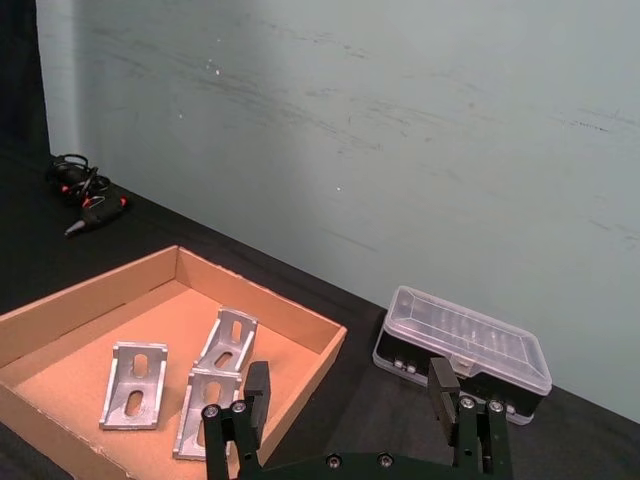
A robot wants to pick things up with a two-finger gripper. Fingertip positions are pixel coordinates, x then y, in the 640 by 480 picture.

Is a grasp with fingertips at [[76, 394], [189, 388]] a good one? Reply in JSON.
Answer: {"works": false, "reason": "blocked"}

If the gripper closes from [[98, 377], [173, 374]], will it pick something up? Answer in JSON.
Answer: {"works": true}

